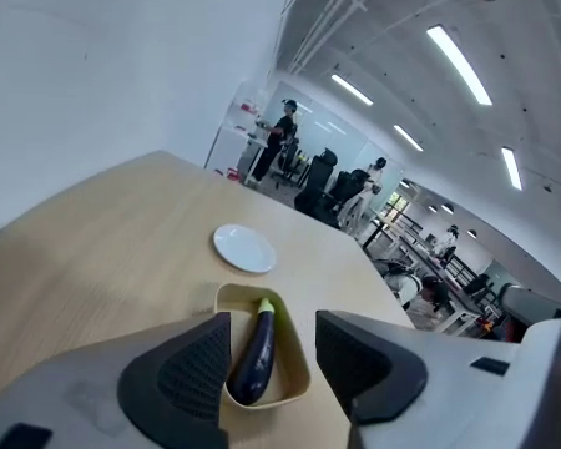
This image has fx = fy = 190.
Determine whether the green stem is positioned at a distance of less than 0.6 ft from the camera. nope
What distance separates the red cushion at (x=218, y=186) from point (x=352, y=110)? not in the image
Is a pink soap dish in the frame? nope
